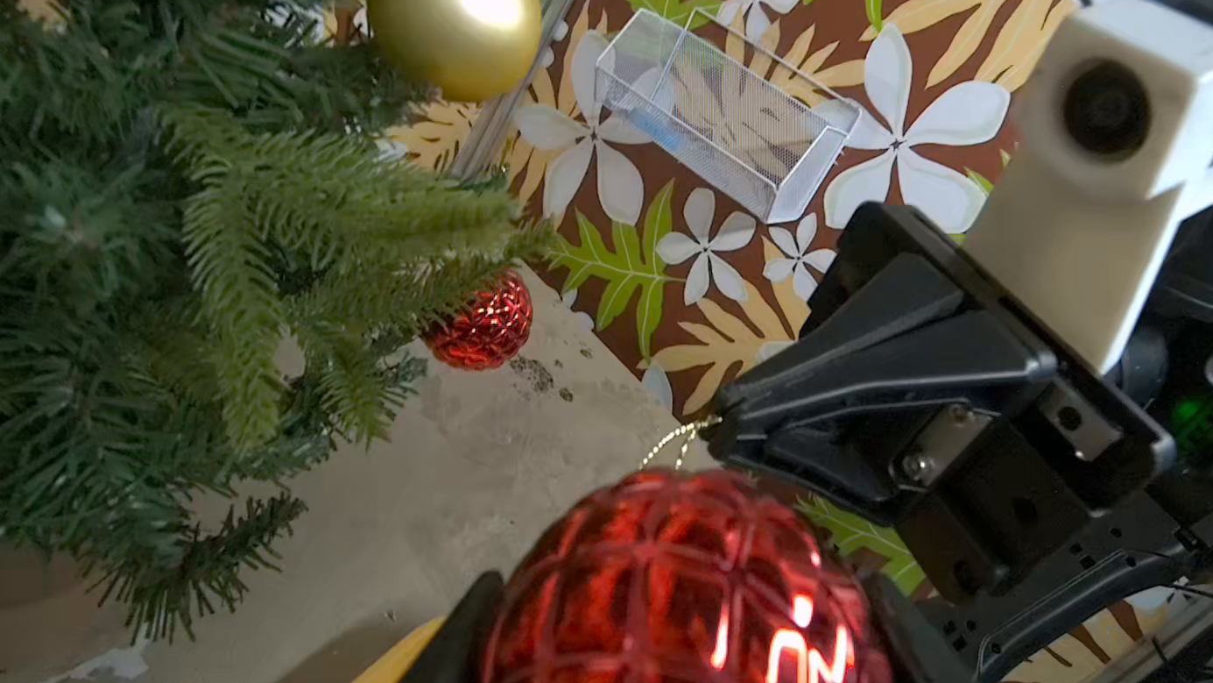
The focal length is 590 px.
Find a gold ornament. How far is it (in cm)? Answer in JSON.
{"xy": [454, 7], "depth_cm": 19.1}
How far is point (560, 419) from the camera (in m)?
0.63
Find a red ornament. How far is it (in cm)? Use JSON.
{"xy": [673, 666], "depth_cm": 6.0}
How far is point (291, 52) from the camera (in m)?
0.20
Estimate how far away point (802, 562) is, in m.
0.07
